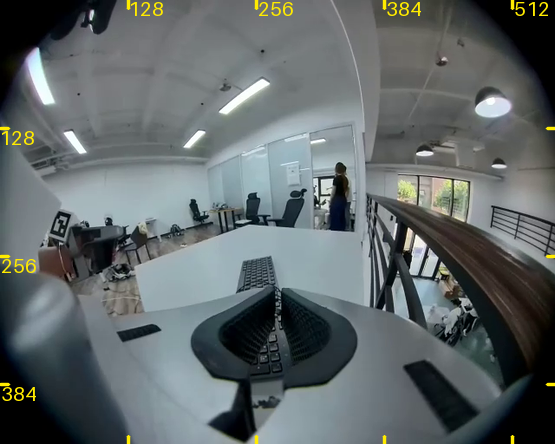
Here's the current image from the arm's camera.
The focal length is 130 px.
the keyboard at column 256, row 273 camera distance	1.4 ft
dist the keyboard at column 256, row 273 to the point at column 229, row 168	14.9 ft
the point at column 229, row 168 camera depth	13.6 ft
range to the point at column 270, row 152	10.1 ft
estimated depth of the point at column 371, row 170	13.7 ft
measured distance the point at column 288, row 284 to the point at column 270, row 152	11.1 ft
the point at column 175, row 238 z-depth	11.6 ft
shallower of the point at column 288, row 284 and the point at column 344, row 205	The point at column 288, row 284
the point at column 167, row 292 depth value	1.2 ft
